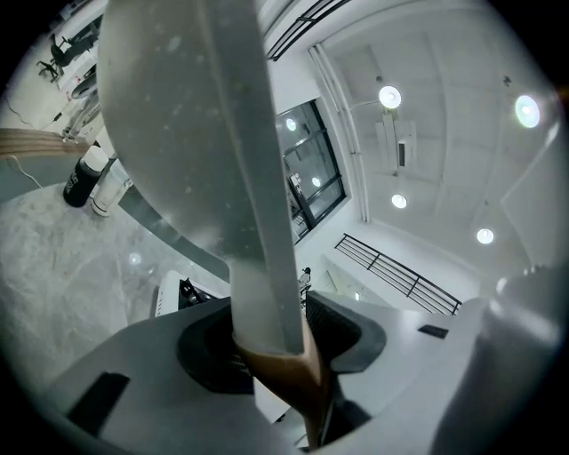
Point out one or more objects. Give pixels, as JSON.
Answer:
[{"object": "pan", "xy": [178, 115]}]

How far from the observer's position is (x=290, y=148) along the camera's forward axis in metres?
3.04

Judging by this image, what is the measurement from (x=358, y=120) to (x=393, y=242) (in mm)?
4127

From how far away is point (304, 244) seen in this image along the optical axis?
4090mm

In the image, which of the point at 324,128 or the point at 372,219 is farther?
the point at 372,219

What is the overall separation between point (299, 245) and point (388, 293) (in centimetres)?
300.6

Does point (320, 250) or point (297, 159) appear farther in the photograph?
point (320, 250)

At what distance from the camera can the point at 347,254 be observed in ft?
14.39

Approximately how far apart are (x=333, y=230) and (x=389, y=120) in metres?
3.68

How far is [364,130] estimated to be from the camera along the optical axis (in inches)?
127.55

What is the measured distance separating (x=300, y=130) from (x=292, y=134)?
0.29m

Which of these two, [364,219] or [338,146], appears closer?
[338,146]

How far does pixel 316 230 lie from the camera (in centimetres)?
422.8

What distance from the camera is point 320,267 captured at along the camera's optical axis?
16.457 feet

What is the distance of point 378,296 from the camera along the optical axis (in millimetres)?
3055

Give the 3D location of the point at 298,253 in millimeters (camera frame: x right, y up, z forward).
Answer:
(501, -835, 4106)

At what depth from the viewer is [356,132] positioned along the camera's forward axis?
2850 millimetres

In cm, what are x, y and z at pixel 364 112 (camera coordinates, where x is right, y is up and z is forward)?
(240.4, 333.9, 280.8)
